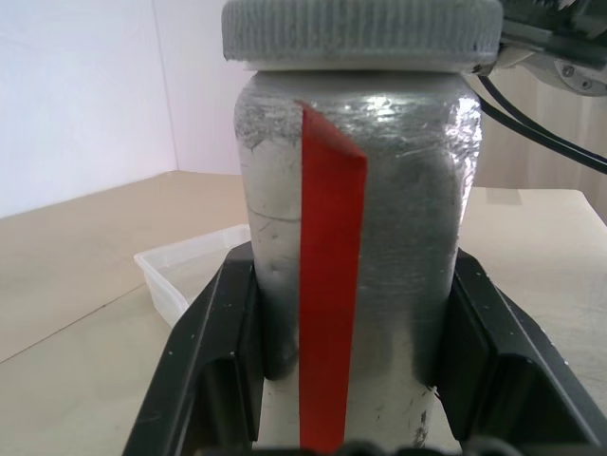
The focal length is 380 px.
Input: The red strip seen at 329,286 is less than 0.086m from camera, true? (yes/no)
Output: yes
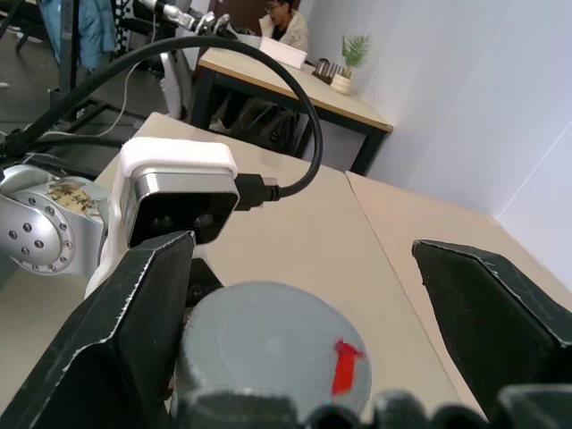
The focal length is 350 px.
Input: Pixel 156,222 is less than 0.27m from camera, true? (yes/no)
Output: yes
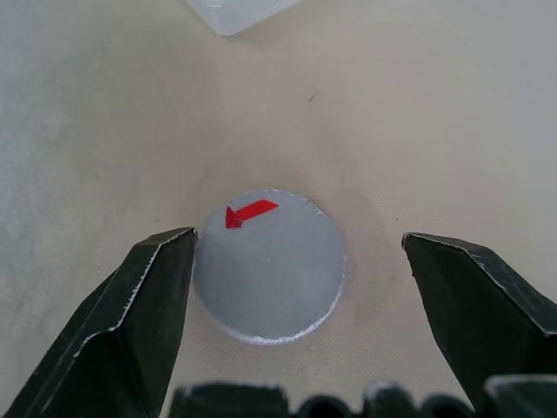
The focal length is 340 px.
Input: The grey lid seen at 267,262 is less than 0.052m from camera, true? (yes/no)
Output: no
